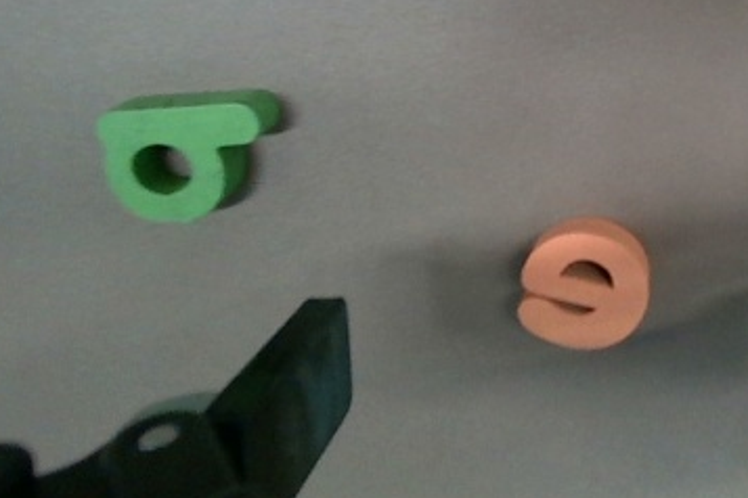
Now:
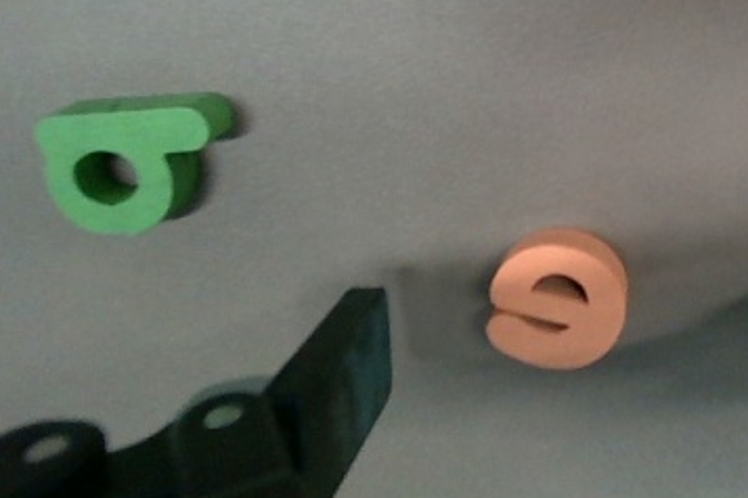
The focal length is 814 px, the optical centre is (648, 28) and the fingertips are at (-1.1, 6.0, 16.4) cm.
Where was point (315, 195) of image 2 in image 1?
[356, 186]
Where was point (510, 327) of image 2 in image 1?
[540, 310]
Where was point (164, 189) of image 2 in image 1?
[216, 180]
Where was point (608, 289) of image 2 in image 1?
[632, 274]
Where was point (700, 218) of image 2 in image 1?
[719, 206]
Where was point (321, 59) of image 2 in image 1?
[363, 59]
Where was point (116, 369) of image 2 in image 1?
[164, 350]
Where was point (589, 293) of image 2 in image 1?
[614, 278]
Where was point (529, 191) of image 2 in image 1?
[557, 182]
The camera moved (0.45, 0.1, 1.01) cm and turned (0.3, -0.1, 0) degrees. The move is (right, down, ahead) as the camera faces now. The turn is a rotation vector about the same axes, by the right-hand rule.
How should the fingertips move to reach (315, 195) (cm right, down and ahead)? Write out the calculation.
Same point in image 1: (356, 186)
Lens distortion: small
Corrected for the turn = (356, 186) rotated by (-0.3, 0.1, 0) degrees = (357, 190)
Disparity in x = 357 - 315 = 42 px
Pixels from centre = 357 - 648 = -291 px
Depth = (focal length × move right - pixels from centre × move ahead) / disparity = (814 × 0.45 - (-291) × 1.01) / 42 = (366.3 - (-293.91)) / 42 = 660.21 / 42 = 15.7 cm
Right of the camera = (x - centre x) × depth / focal length = (315 - 648) × 15.7 / 814 = -6.4 cm
Down from the camera = (y - centre y) × depth / focal length = (195 - 28) × 15.7 / 814 = 3.2 cm
Offset = (right, down, depth) - fingertips = (-6.4, 3.2, 15.7) - (-1.1, 6.0, 16.4) = (-5.3, -2.8, -0.7) cm
Is that point where the fingertips would close? no
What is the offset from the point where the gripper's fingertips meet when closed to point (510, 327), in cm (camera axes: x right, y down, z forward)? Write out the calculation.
Same point in image 1: (540, 310)
Lens distortion: small
Corrected for the turn = (540, 310) rotated by (-0.3, 0.1, 0) degrees = (541, 315)
Disparity in x = 541 - 510 = 31 px
Pixels from centre = 541 - 648 = -107 px
Depth = (focal length × move right - pixels from centre × move ahead) / disparity = (814 × 0.45 - (-107) × 1.01) / 31 = (366.3 - (-108.07)) / 31 = 474.37 / 31 = 15.3 cm
Right of the camera = (x - centre x) × depth / focal length = (510 - 648) × 15.3 / 814 = -2.6 cm
Down from the camera = (y - centre y) × depth / focal length = (327 - 28) × 15.3 / 814 = 5.6 cm
Offset = (right, down, depth) - fingertips = (-2.6, 5.6, 15.3) - (-1.1, 6.0, 16.4) = (-1.5, -0.4, -1.1) cm
Is that point where the fingertips would close? yes
